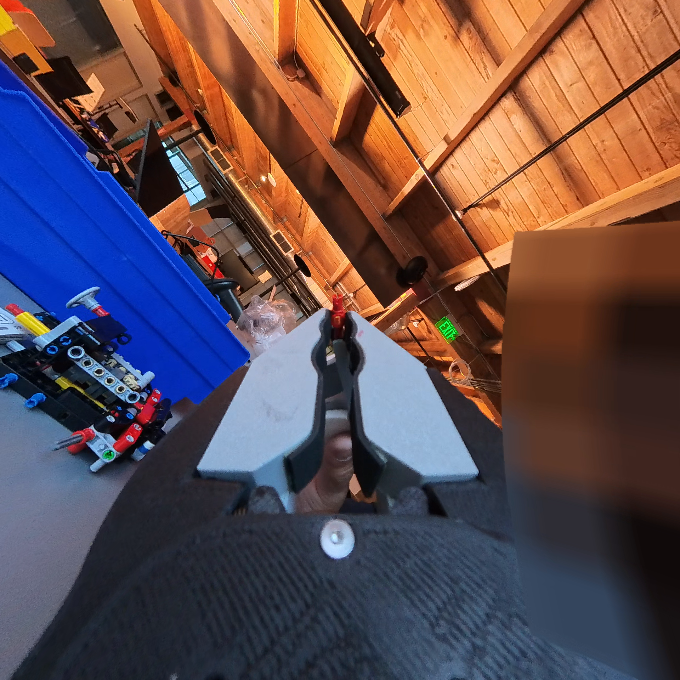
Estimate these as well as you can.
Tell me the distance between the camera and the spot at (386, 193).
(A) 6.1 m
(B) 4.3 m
(B) 4.3 m
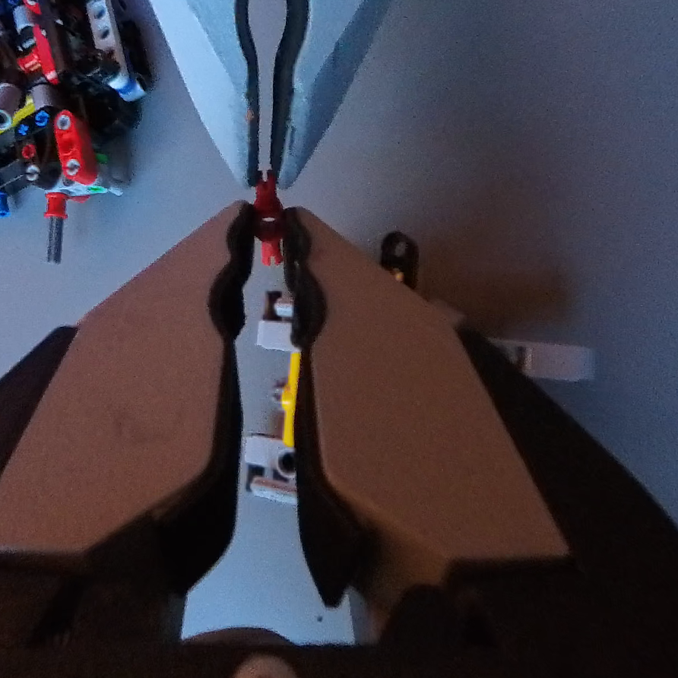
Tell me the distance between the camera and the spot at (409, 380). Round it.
0.1 m
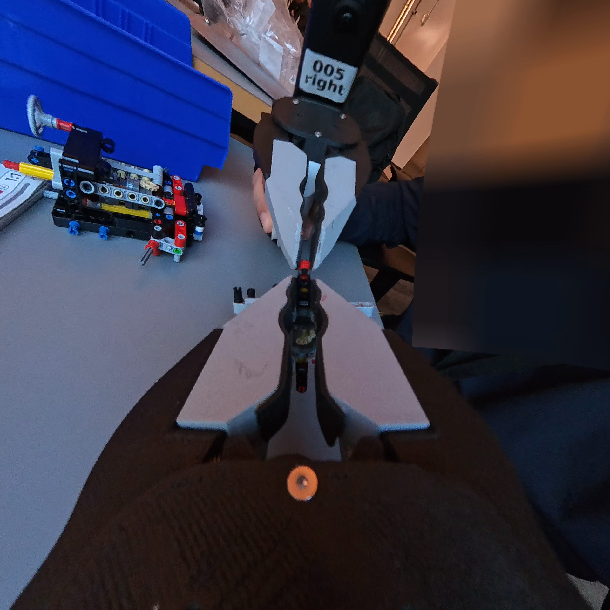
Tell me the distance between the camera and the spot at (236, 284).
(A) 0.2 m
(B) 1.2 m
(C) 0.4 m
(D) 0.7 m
(A) 0.2 m
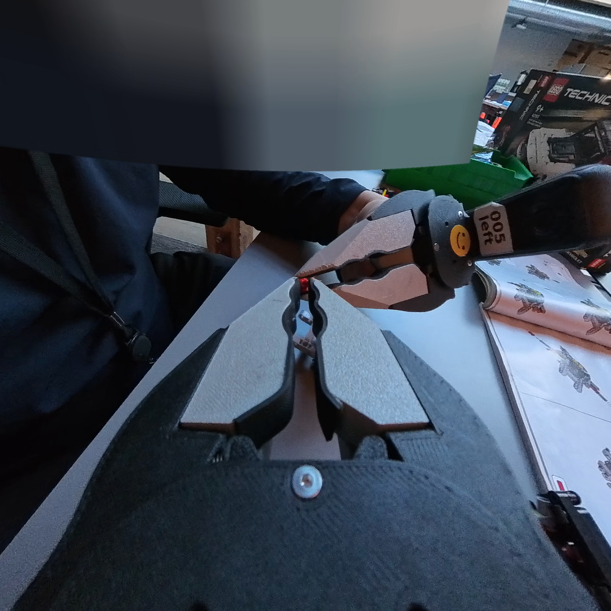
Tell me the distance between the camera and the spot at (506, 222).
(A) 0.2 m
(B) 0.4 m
(A) 0.2 m
